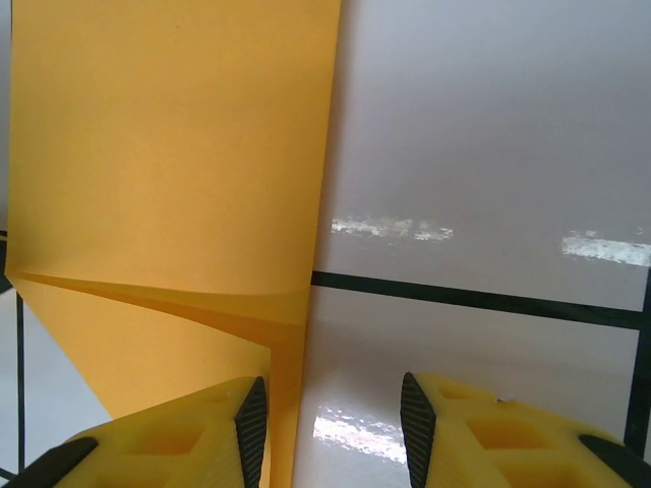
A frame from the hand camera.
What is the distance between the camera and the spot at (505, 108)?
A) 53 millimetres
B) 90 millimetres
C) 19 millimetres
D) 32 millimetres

B) 90 millimetres

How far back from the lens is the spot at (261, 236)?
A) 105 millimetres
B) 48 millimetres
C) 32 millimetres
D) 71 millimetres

A) 105 millimetres

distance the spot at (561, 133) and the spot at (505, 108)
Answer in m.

0.013 metres

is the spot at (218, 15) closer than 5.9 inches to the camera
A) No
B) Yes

B) Yes

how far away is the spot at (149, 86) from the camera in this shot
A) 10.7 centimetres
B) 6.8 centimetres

A) 10.7 centimetres

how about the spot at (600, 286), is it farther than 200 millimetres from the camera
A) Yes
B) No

B) No

